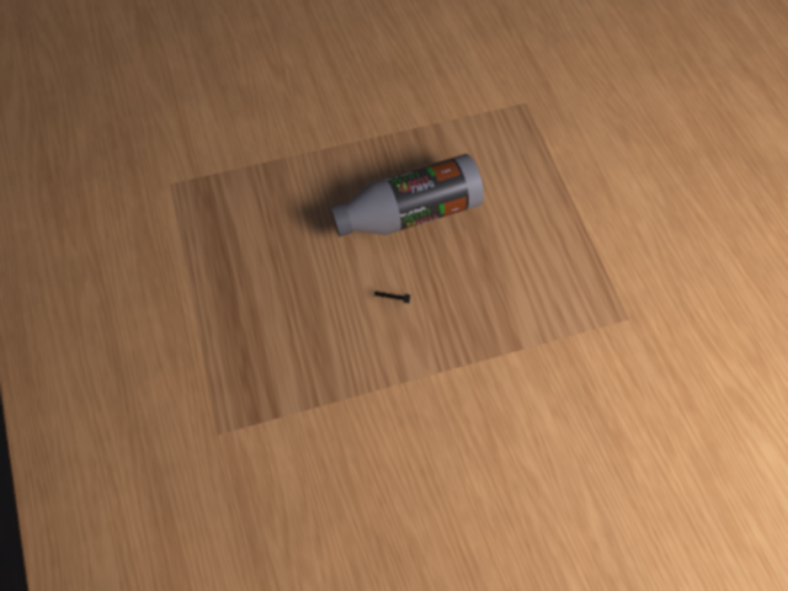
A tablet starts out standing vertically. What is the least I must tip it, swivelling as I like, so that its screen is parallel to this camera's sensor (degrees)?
Roughly 66 deg.
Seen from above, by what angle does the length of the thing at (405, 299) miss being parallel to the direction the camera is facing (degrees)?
Roughly 83 deg.
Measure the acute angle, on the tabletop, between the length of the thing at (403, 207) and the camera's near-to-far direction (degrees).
Roughly 67 deg.
